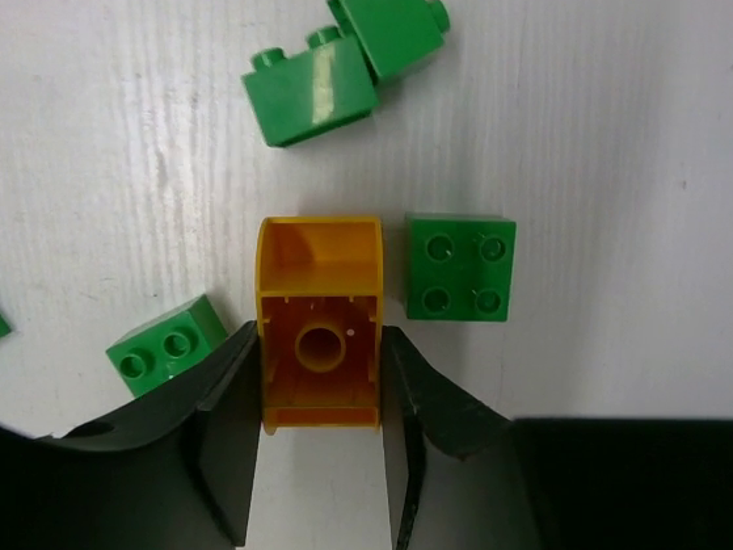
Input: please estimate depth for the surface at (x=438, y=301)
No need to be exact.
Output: Somewhere near 0.16 m.
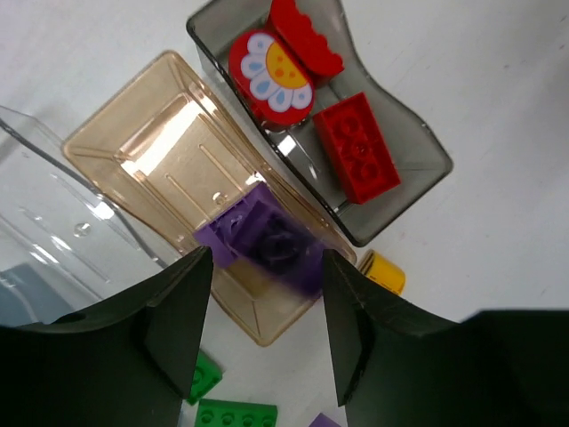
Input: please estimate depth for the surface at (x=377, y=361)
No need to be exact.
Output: Somewhere near 0.06 m.
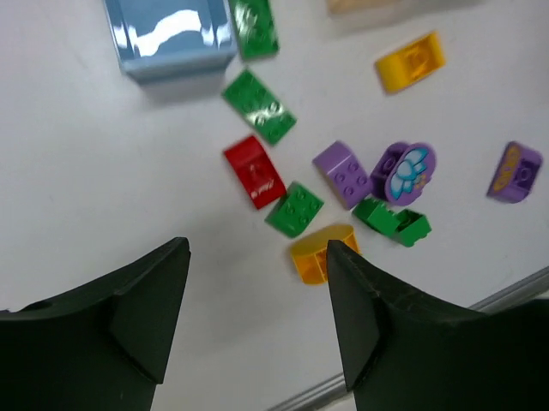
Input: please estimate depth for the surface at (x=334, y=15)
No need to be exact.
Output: Somewhere near 0.30 m.
